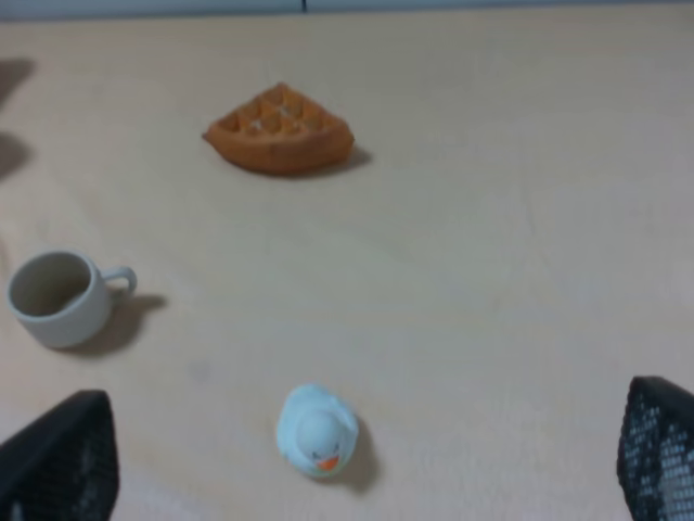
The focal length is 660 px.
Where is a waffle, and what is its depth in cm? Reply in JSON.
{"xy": [280, 135], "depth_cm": 48.9}
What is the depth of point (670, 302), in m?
0.441
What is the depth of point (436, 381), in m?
0.408
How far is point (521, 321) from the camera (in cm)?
43.2
